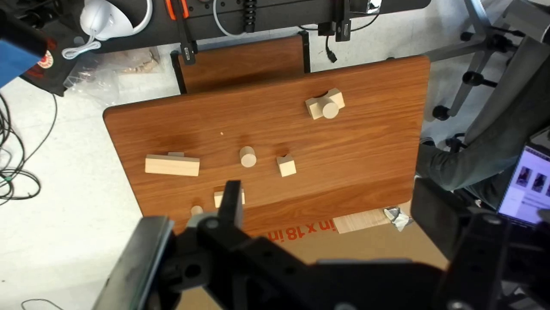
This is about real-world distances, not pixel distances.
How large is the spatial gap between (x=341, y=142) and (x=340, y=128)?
0.115ft

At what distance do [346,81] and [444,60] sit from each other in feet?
3.543

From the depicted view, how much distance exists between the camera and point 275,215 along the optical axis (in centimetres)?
71.1

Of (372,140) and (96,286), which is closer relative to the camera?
(372,140)

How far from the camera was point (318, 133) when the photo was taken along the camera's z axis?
62.3 cm

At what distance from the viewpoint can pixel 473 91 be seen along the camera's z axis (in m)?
1.499

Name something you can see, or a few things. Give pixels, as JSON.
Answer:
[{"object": "rectangular block", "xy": [218, 198]}]

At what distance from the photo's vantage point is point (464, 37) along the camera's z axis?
55.04 inches

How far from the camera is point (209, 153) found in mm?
601

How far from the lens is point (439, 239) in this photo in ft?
0.441

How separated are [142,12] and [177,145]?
0.225m

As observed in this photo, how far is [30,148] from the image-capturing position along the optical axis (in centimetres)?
126.0

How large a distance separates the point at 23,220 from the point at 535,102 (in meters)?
1.994

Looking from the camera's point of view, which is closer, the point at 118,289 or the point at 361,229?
the point at 118,289

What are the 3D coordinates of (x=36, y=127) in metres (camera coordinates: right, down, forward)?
(-0.922, -0.107, 1.219)

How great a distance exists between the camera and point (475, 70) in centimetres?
136.9

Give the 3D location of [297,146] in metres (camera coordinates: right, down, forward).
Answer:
(0.046, -0.019, 0.630)

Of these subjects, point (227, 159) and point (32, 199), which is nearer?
point (227, 159)
